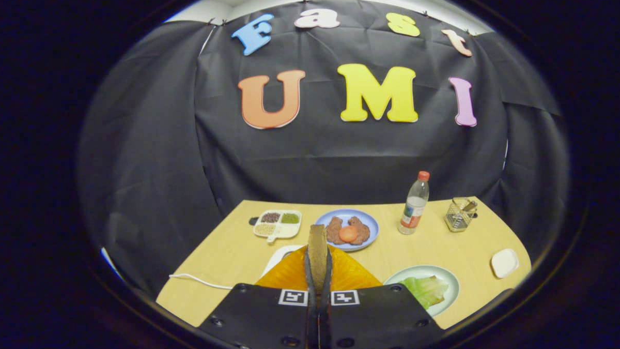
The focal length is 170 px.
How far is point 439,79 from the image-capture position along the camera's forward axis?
49.1cm

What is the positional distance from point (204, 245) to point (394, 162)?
87.3cm

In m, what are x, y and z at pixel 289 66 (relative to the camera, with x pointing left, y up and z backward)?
(0.109, 0.569, -0.611)

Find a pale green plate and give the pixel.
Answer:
[446,276]

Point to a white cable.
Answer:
(198,279)

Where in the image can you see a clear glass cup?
[459, 215]

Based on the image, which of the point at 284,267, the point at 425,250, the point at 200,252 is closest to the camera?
the point at 284,267

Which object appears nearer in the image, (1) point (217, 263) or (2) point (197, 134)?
(1) point (217, 263)

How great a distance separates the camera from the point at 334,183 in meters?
0.77

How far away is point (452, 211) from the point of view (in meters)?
0.41

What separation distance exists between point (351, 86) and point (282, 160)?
0.50 metres

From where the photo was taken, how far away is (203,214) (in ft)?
2.42

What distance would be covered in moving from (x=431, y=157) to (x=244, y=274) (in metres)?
0.92

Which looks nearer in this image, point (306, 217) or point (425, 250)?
point (425, 250)

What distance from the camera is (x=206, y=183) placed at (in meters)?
0.77

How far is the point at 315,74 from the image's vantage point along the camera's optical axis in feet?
2.01

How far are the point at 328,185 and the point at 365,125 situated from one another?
356 mm

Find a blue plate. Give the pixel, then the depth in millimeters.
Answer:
(369, 223), 523 millimeters

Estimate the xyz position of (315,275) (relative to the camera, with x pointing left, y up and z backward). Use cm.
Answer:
(-0.2, -7.5, -8.9)

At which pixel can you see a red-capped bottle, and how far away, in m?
[415,203], 0.404 m

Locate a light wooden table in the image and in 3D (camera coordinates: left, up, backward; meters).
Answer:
(234, 253), at (0.238, -0.278, -0.423)

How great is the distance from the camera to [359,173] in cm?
73.8

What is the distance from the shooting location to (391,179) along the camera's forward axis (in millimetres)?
724
